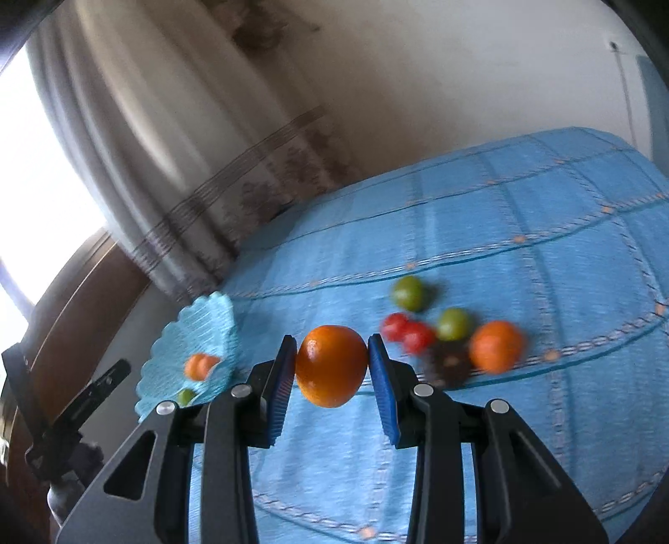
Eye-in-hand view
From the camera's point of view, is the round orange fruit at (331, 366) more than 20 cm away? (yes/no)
no
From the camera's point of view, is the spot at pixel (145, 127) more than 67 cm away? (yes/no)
no
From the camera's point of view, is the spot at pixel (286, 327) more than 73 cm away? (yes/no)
no
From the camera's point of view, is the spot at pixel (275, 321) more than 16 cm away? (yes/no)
yes
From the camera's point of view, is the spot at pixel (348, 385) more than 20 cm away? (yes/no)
no
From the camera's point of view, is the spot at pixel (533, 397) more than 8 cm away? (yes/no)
yes
